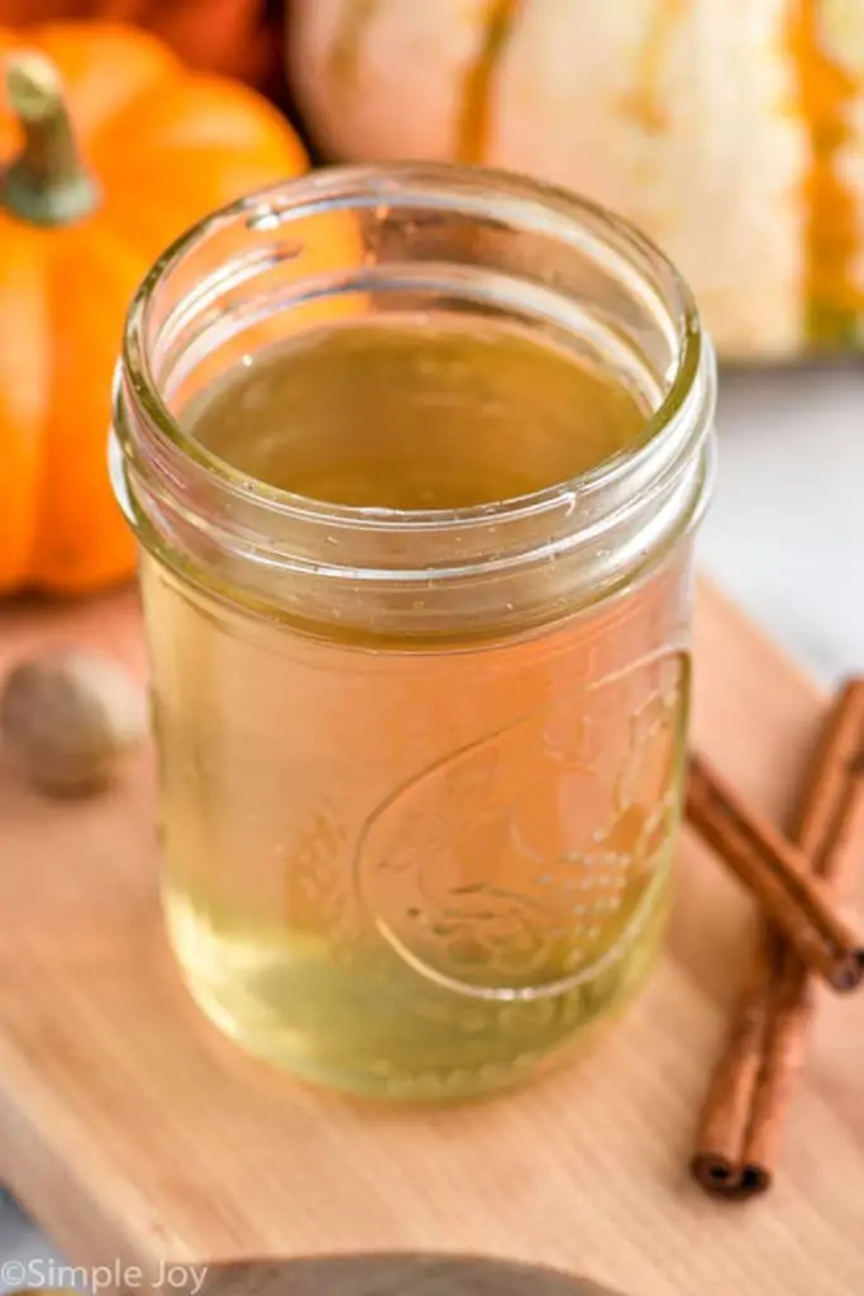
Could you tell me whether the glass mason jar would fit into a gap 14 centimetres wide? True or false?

true

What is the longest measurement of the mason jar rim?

6.9 centimetres

